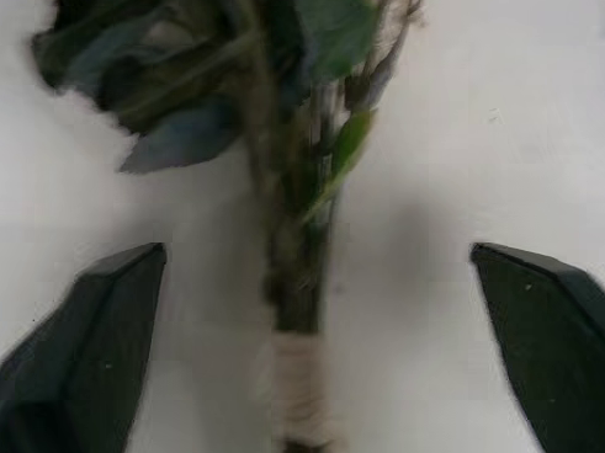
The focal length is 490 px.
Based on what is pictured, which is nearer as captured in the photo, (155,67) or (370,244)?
(155,67)

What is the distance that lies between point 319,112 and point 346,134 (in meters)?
0.011

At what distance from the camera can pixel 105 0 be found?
9.1cm

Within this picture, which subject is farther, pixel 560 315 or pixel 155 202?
pixel 155 202

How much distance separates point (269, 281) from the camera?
10.7 cm

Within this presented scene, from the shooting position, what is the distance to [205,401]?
11.3 centimetres

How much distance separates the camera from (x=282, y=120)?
0.337ft

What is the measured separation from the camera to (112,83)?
96 mm

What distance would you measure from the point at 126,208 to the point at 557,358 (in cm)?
9.6

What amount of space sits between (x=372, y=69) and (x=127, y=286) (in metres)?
0.081

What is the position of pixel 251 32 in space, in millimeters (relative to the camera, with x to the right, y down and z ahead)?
(-10, -38, 93)

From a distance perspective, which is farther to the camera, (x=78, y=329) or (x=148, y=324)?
(x=148, y=324)

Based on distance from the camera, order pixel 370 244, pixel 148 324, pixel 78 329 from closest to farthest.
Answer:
1. pixel 78 329
2. pixel 148 324
3. pixel 370 244

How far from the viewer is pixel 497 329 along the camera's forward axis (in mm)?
99

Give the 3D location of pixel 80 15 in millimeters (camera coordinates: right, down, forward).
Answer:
(-44, -42, 92)

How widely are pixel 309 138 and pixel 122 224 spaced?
0.051 m

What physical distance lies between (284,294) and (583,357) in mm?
56

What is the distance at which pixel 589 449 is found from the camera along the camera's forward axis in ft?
0.232

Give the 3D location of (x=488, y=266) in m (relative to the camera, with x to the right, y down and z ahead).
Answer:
(0.038, 0.008, 0.102)

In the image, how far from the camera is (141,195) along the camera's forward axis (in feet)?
0.393

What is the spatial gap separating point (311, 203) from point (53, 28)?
0.208 feet

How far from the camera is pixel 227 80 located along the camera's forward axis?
9.9 cm

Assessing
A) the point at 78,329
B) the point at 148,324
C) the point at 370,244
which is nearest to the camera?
the point at 78,329
